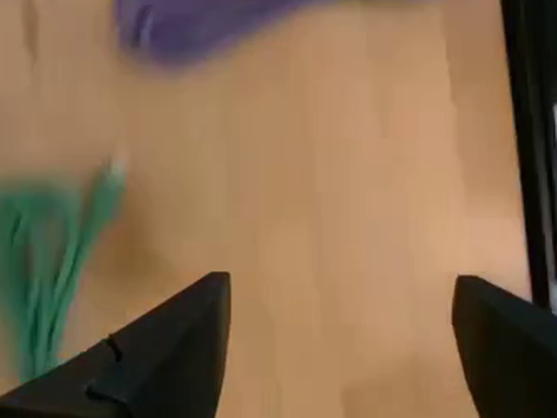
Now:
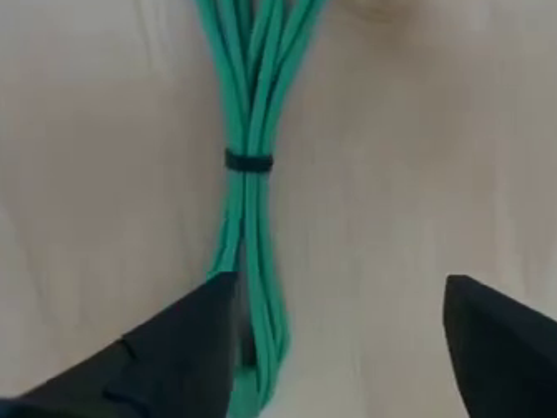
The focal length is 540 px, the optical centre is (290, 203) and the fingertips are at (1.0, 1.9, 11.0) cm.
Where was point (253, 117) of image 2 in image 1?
[38, 347]
